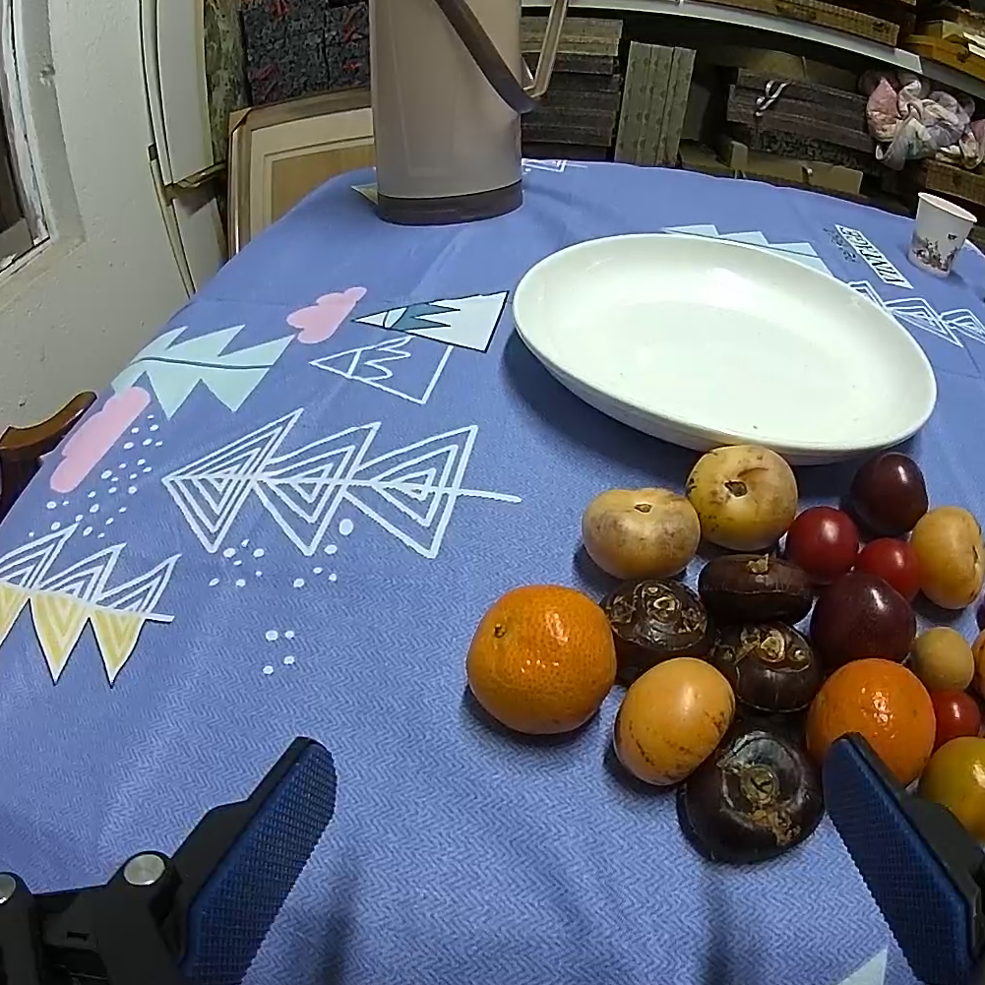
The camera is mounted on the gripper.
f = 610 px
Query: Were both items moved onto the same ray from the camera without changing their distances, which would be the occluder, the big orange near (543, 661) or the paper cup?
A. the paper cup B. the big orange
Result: B. the big orange
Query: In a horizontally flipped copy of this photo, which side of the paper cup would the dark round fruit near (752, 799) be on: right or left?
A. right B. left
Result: A. right
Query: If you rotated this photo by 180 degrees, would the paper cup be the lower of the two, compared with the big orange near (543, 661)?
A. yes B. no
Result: A. yes
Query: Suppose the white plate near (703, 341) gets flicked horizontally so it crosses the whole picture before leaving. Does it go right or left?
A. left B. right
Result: A. left
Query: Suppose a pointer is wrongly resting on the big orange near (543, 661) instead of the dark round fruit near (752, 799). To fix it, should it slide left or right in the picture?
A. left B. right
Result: B. right
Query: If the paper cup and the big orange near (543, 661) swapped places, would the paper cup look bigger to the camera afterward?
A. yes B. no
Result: A. yes
